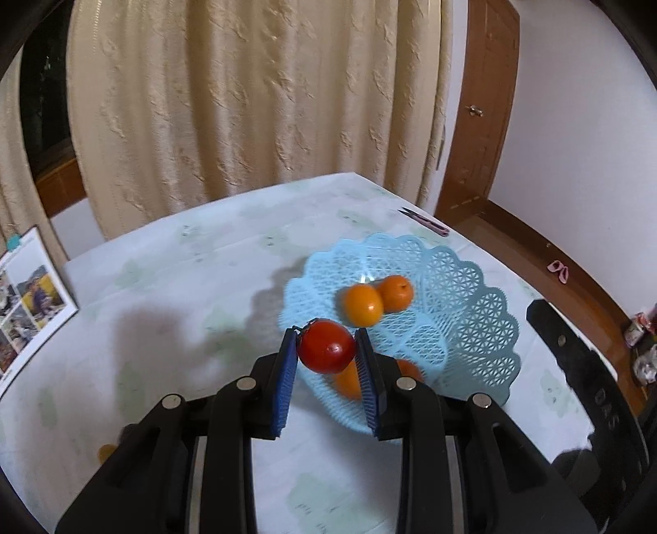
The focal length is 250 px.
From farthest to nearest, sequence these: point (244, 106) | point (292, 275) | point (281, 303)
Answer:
point (244, 106), point (292, 275), point (281, 303)

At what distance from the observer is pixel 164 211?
0.503 m

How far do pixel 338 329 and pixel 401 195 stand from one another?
36.70 inches

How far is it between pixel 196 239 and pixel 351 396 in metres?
0.312

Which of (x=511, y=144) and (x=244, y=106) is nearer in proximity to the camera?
(x=244, y=106)

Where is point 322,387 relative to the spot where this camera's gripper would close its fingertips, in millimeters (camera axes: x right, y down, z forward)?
(-2, 45, 31)

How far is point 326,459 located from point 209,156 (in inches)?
24.87

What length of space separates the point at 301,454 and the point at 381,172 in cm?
86.5

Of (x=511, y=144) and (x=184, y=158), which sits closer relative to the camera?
(x=184, y=158)

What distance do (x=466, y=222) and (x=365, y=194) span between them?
1939 millimetres

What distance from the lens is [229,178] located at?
53.9cm

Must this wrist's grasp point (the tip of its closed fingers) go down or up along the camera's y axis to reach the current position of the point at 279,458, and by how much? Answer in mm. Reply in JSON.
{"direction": "down", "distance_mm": 108}

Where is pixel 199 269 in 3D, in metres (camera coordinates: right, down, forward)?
(-0.165, -0.002, 0.300)

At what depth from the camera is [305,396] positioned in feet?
0.635

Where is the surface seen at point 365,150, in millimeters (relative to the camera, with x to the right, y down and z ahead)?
(134, -411, 785)

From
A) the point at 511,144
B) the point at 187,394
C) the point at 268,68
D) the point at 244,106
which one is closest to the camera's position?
the point at 187,394

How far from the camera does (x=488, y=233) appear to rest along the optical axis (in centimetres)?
189.4

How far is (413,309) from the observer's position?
10.38 inches

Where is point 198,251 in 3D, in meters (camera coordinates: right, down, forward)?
(-0.180, -0.028, 0.325)

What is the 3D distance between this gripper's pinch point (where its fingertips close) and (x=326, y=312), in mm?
110

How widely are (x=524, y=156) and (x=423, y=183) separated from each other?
5.244 feet

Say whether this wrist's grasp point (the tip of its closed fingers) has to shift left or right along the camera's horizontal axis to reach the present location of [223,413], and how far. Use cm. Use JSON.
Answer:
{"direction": "left", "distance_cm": 2.9}

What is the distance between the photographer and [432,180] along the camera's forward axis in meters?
0.951

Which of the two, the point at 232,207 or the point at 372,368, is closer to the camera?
the point at 372,368

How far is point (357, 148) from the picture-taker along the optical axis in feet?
2.498

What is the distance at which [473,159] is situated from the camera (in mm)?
1469

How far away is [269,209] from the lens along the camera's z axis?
1.354 feet
